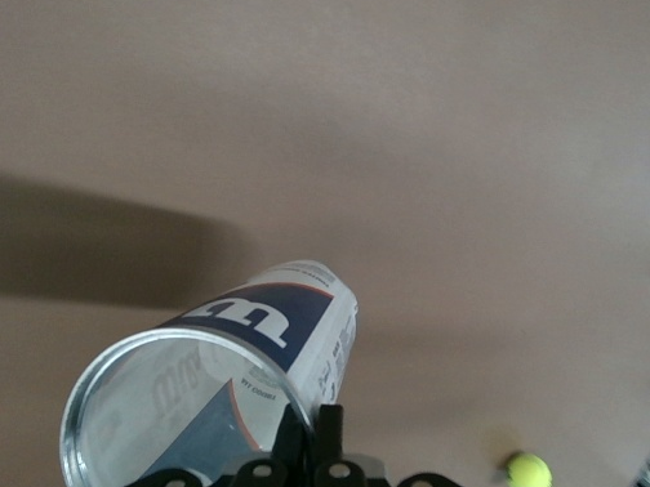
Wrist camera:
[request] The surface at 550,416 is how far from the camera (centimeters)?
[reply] 77.8 cm.
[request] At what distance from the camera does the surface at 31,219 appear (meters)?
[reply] 0.314 m.
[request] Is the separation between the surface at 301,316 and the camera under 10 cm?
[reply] No.
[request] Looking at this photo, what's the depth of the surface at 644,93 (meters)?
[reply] 0.556 m.
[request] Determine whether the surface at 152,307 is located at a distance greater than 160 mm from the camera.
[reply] Yes.
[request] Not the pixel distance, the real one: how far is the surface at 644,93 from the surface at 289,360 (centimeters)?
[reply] 59.0 cm.
